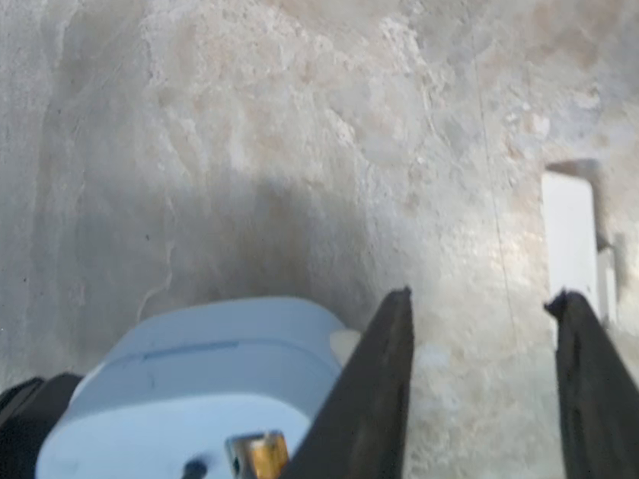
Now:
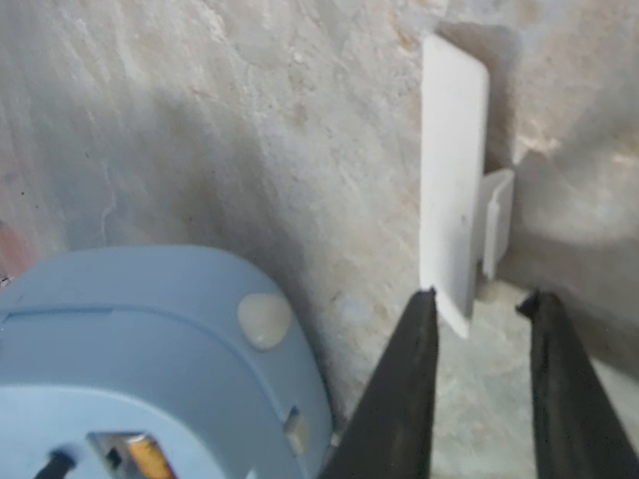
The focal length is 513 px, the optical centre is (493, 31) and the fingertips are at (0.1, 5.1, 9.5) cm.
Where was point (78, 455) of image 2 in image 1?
[211, 463]
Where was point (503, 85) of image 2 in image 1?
[598, 192]
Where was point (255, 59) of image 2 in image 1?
[379, 160]
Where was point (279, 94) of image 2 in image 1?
[396, 186]
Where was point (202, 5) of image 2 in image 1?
[336, 118]
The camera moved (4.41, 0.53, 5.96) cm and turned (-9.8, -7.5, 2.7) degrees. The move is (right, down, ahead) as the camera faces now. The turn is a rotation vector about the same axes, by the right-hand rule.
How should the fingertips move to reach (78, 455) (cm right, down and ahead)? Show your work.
Same point in image 1: (211, 463)
Lens distortion: small
Without the rotation = (211, 463) rotated by (9.8, 7.5, -2.7) degrees = (334, 322)
Disparity in x = 334 - 78 = 256 px
Pixels from centre = 334 - 493 = -159 px
Depth = (focal length * move right - pixels from centre * move ahead) / disparity = (513 * 4.41 - (-159) * 5.96) / 256 = (2262.33 - (-947.64)) / 256 = 3209.97 / 256 = 12.5 cm
Right of the camera: about -10.1 cm
Down from the camera: about 9.7 cm
Offset = (right, down, depth) - fingertips = (-10.1, 9.7, 12.5) - (0.1, 5.1, 9.5) = (-10.2, 4.6, 3.0) cm
Would closing now pinch that exact spot? no
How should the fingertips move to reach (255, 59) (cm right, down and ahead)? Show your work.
Same point in image 1: (379, 160)
Lens distortion: small
Without the rotation = (379, 160) rotated by (9.8, 7.5, -2.7) degrees = (454, 71)
Disparity in x = 454 - 255 = 199 px
Pixels from centre = 454 - 493 = -39 px
Depth = (focal length * move right - pixels from centre * move ahead) / disparity = (513 * 4.41 - (-39) * 5.96) / 199 = (2262.33 - (-232.44)) / 199 = 2494.77 / 199 = 12.5 cm
Right of the camera = (x - centre x) * depth / focal length = (255 - 493) * 12.5 / 513 = -5.8 cm
Down from the camera = (y - centre y) * depth / focal length = (59 - 31) * 12.5 / 513 = 0.7 cm
Offset = (right, down, depth) - fingertips = (-5.8, 0.7, 12.5) - (0.1, 5.1, 9.5) = (-5.9, -4.4, 3.0) cm
Would closing now pinch that exact spot? no
